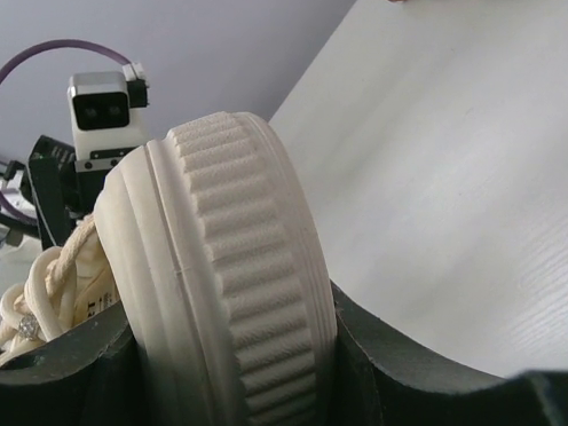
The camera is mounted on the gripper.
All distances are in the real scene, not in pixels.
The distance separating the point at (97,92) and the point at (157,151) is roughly 26.2 cm.
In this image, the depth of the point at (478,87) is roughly 41.6 cm.
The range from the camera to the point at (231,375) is 7.7 cm.
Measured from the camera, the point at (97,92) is 32.6 cm away.
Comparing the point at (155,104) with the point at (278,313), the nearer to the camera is the point at (278,313).
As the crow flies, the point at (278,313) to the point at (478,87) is 39.2 cm.
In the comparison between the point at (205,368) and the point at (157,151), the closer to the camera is the point at (205,368).
